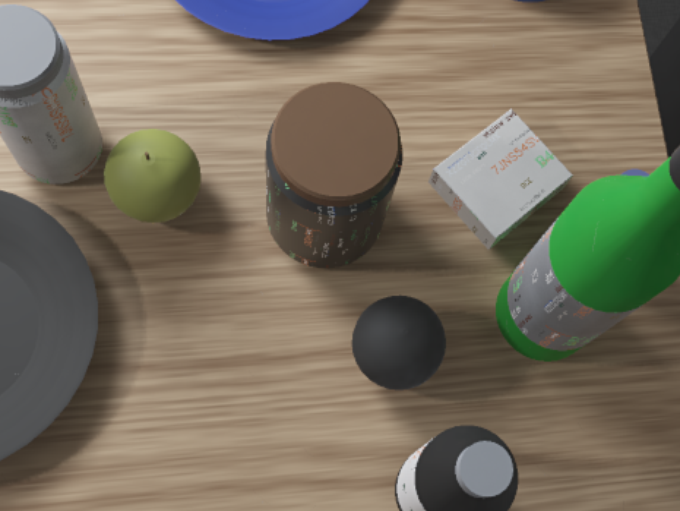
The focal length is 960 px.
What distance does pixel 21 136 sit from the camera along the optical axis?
0.651m

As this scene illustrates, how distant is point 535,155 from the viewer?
0.740m

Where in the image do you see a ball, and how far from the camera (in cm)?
(398, 343), 64.9 cm

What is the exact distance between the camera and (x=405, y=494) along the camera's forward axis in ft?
2.069

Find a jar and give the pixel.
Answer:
[31,92]

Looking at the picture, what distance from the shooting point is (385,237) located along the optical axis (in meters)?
0.741

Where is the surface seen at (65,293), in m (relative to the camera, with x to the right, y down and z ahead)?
(-0.193, 0.027, 0.697)

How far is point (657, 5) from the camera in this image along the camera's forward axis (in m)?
1.749

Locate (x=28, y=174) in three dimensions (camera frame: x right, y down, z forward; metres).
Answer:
(-0.228, -0.059, 0.728)

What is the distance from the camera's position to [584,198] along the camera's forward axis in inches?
21.63

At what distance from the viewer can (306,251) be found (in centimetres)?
69.3

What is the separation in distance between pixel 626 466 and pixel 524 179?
22.8 centimetres

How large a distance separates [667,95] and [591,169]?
2.514ft

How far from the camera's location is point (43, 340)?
27.34 inches
